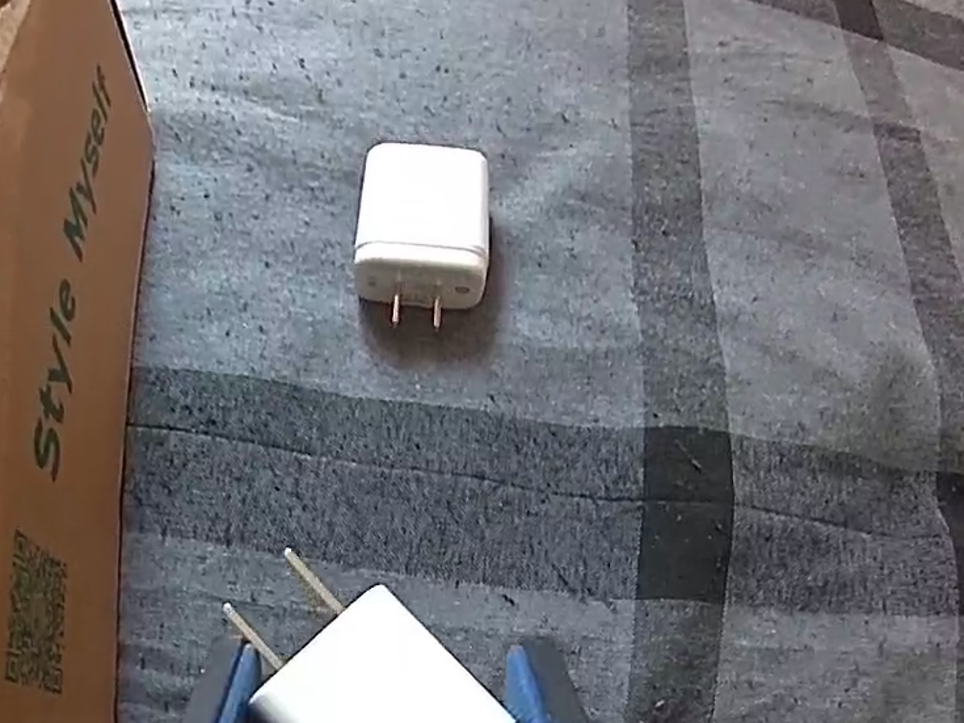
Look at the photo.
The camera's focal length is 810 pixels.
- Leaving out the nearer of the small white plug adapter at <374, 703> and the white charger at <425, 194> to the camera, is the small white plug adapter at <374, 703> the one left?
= no
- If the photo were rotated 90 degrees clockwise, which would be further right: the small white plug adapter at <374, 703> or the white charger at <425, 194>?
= the white charger
